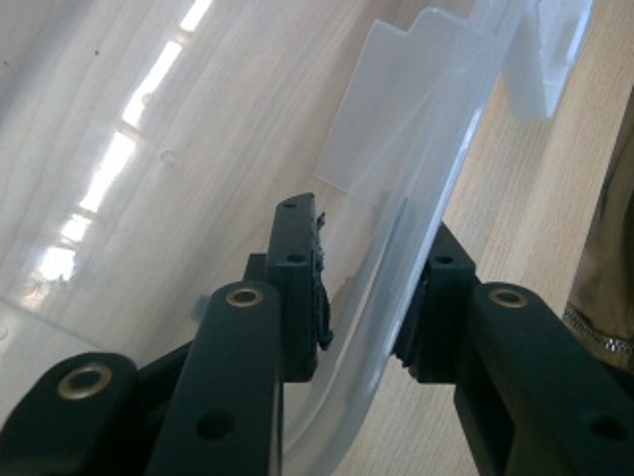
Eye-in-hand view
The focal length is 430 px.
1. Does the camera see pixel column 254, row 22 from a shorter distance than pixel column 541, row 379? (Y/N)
N.
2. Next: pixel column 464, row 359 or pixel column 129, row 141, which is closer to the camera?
Should be pixel column 464, row 359.
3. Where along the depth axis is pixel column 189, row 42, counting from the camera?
Roughly 0.176 m from the viewpoint.
